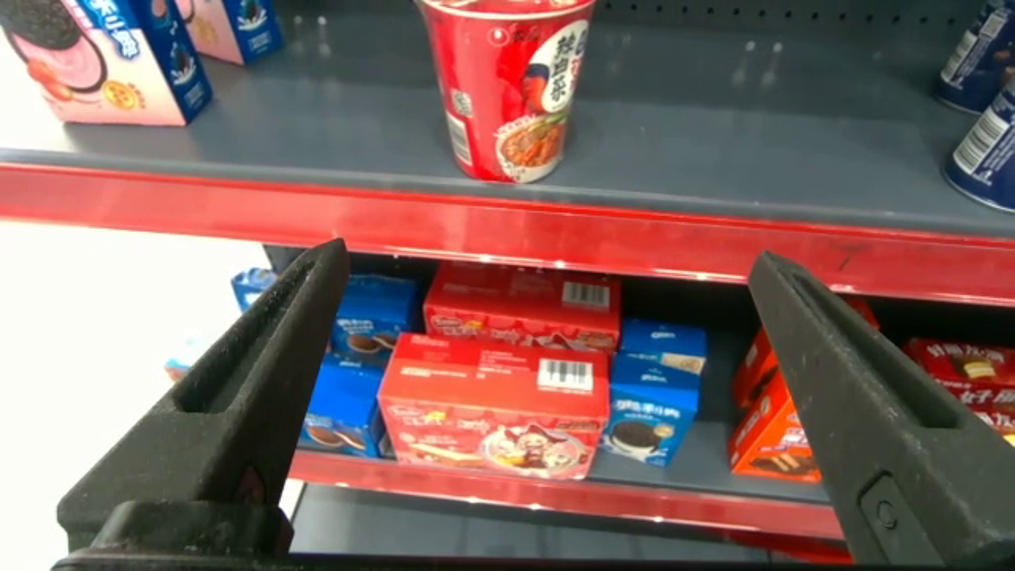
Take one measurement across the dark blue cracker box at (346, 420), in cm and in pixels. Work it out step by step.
Physical span ≈ 11.1 cm
Edges: (339, 453), (360, 367)
Apparent span = √((360 - 339)² + (453 - 367)²) = 89 px
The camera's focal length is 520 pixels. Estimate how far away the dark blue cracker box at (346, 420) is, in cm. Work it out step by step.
Distance from the camera = focal length × physical span / apparent span = 520 × 11.1 / 89 = 64.9 cm
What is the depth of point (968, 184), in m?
0.325
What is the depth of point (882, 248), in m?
0.280
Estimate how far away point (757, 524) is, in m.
0.638
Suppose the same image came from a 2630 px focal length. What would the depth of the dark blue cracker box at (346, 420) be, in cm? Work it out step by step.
Distance from the camera = focal length × physical span / apparent span = 2630 × 11.1 / 89 = 328.0 cm
